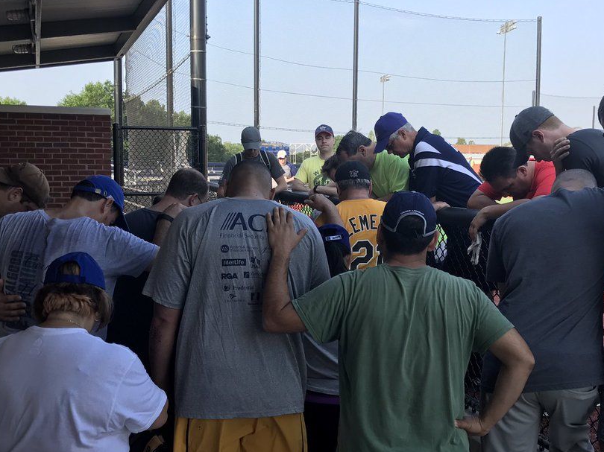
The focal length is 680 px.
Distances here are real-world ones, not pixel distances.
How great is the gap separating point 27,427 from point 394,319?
4.04 ft

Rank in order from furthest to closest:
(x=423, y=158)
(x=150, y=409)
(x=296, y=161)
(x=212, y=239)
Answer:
(x=296, y=161) → (x=423, y=158) → (x=212, y=239) → (x=150, y=409)

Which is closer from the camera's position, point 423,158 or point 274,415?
point 274,415

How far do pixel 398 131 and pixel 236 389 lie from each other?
2.98 metres

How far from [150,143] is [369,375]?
27.2 feet

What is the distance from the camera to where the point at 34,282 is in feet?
10.3

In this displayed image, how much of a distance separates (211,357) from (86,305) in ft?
1.99

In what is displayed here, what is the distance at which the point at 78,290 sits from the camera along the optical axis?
231 cm

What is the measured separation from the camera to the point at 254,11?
19650 millimetres

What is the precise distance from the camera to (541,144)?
10.8 feet

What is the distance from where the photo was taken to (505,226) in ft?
9.45

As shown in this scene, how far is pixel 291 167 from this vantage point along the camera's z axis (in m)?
17.6

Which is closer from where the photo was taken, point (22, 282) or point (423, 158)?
point (22, 282)

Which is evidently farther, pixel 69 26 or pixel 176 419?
pixel 69 26

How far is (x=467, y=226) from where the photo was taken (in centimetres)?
399

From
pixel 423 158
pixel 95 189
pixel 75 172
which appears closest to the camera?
pixel 95 189

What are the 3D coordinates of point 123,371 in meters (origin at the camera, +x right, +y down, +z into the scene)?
(-0.56, 0.46, 2.17)

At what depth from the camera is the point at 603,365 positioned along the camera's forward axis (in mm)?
2717

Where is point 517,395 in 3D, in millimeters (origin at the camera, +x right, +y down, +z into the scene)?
(788, 618, 2455)

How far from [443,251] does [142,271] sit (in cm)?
225

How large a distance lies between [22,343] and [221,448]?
3.13 ft

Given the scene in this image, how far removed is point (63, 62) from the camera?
1234cm

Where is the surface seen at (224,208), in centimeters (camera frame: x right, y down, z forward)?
(-31, -7, 279)
